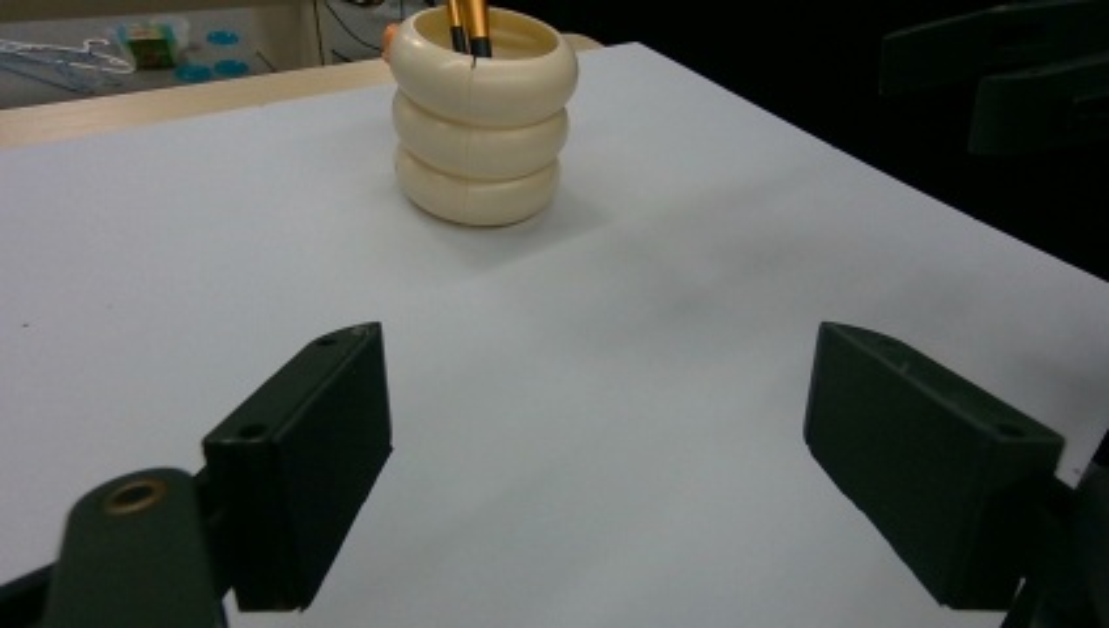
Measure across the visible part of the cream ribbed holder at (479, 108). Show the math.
True size ≈ 9.6 cm
Edges: (393, 115), (566, 115)
Size in pixels = 566 − 393 = 173 px
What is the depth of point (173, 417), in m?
0.226
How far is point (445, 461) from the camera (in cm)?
23.1
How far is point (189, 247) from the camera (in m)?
0.299
